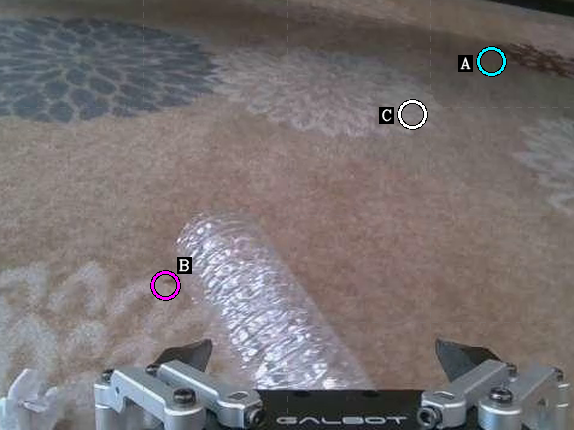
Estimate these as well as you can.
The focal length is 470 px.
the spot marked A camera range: 913 mm.
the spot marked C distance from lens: 650 mm.
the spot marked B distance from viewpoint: 336 mm.
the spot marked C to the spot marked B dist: 449 mm.
